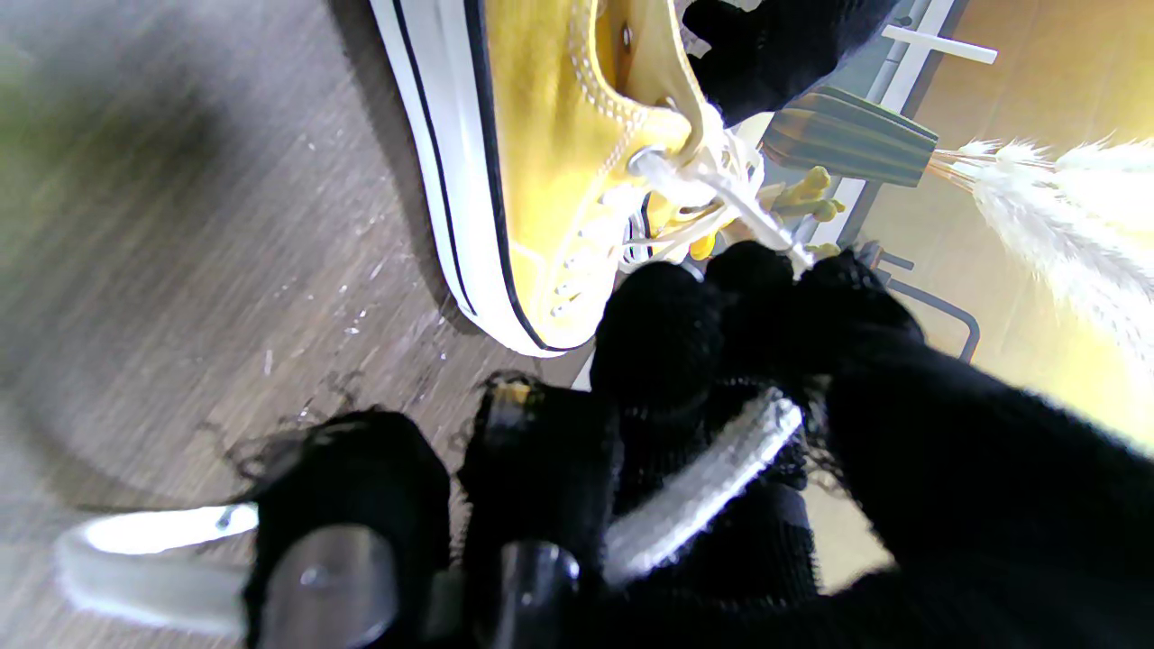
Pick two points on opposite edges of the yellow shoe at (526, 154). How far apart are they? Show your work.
Physical span ≈ 9.0 cm
Edges: (425, 191), (699, 92)
Apparent span = √((699 - 425)² + (191 - 92)²) = 291 px
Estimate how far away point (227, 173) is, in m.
0.108
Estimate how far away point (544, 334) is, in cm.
22.8
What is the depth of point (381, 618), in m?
0.055
